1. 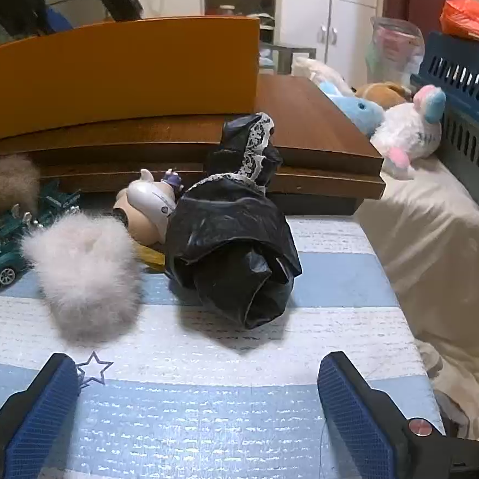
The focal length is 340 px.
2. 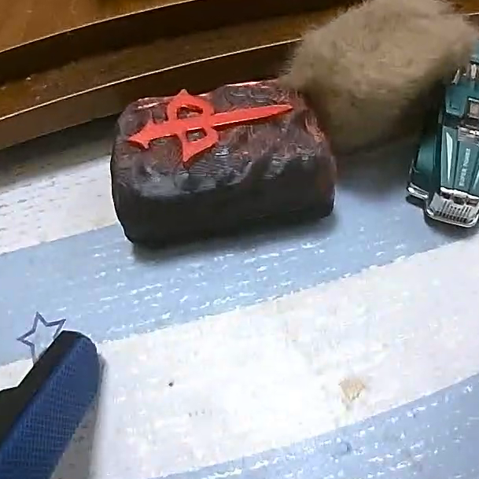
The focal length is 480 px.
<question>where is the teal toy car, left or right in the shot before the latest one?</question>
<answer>left</answer>
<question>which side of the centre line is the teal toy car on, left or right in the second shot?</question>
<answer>right</answer>
